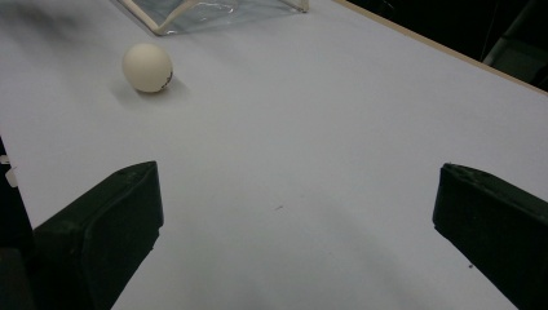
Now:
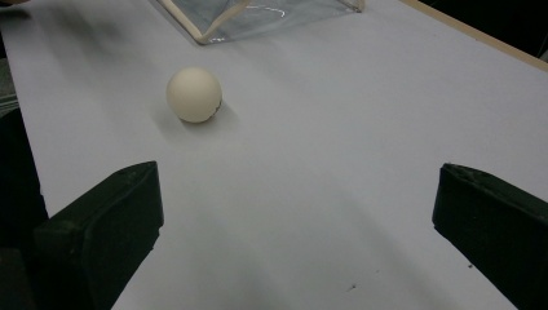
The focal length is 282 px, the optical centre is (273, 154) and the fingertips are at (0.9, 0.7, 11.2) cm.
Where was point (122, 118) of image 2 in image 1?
[81, 91]
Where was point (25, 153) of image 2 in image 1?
out of view
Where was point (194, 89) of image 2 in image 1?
[146, 61]
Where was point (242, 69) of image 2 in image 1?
[195, 54]
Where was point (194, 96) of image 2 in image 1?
[147, 67]
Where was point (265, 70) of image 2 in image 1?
[216, 55]
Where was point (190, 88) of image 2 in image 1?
[143, 60]
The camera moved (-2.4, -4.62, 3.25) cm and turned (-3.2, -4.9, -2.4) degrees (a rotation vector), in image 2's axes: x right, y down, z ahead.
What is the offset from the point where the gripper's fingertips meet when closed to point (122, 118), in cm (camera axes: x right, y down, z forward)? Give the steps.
In image 1: (81, 91)
Lens distortion: small
Without the rotation = (81, 91) rotated by (3.2, 4.9, 2.4) degrees = (115, 71)
Parallax in y = 71 − 118 = -47 px
Pixels from centre = 71 − 154 = -83 px
Depth = (focal length × move down − pixels from centre × move ahead) / parallax = (282 × (-4.62) − (-83) × 3.25) / (-47) = (-1302.84 − (-269.75)) / (-47) = -1033.09 / (-47) = 22.0 cm
Right of the camera = (x − centre x) × depth / focal length = (122 − 273) × 22.0 / 282 = -11.8 cm
Down from the camera = (y − centre y) × depth / focal length = (118 − 154) × 22.0 / 282 = -2.8 cm
Offset = (right, down, depth) − fingertips = (-11.8, -2.8, 22.0) − (0.9, 0.7, 11.2) = (-12.7, -3.5, 10.8) cm
Would closing now pinch that exact spot? no
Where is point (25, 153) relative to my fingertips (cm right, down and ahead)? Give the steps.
In image 1: out of view, so can't triangulate
Depth ≈ 19.2 cm
Right of the camera ≈ -17.1 cm
Down from the camera ≈ -0.1 cm
Offset = (right, down, depth) − fingertips = (-17.1, -0.1, 19.2) − (0.9, 0.7, 11.2) = (-18.0, -0.8, 8.0) cm
Would closing now pinch that exact spot? no
